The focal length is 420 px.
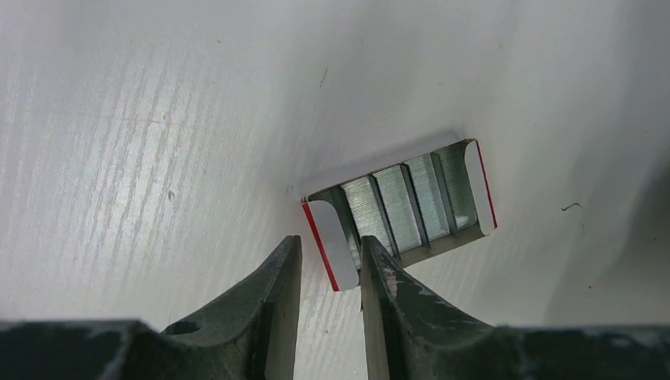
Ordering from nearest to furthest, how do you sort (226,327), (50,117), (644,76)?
(226,327) → (50,117) → (644,76)

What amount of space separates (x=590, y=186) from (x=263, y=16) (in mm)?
154

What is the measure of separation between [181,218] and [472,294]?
126 mm

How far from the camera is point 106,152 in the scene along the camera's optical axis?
147 millimetres

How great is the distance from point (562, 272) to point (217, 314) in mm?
168

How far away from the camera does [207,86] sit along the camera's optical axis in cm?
14.8

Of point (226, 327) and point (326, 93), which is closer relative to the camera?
point (226, 327)

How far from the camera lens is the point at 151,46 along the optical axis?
0.143 meters

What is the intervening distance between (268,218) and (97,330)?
0.422ft

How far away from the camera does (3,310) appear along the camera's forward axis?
0.497 feet

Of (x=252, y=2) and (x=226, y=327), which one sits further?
(x=252, y=2)

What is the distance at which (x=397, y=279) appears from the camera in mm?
100

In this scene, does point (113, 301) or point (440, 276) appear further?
point (440, 276)

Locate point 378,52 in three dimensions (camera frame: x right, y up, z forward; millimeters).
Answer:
(16, 51, 156)

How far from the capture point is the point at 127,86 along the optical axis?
0.144 meters

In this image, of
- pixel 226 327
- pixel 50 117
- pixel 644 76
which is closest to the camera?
pixel 226 327

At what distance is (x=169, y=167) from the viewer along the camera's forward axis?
0.152 m

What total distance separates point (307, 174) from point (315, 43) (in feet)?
0.158

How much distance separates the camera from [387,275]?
103mm

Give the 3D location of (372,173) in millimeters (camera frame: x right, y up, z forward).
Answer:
(15, 6, 163)

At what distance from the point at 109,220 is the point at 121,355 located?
5.38 inches

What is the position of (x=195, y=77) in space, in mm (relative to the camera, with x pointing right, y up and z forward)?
(-49, 40, 147)

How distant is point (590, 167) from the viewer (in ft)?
0.596
